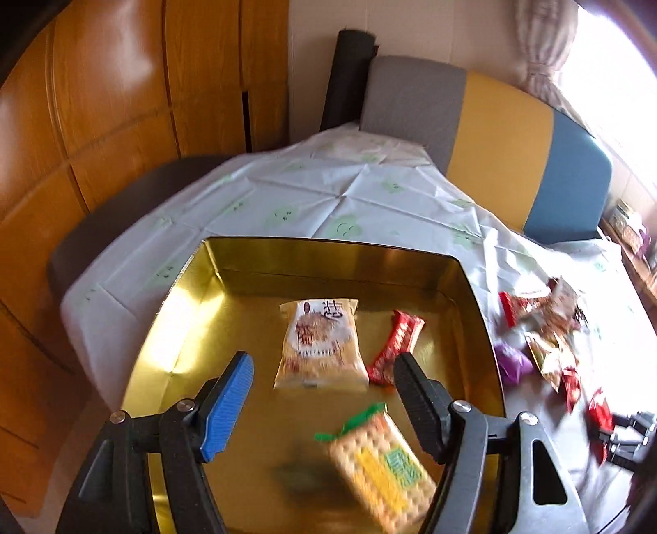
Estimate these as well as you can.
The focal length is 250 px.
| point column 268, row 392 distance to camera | 194 mm |
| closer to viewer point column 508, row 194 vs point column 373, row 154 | point column 373, row 154 |
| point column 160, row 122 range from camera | 555 mm |
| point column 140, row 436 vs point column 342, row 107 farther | point column 342, row 107 |
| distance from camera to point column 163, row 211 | 390 mm |
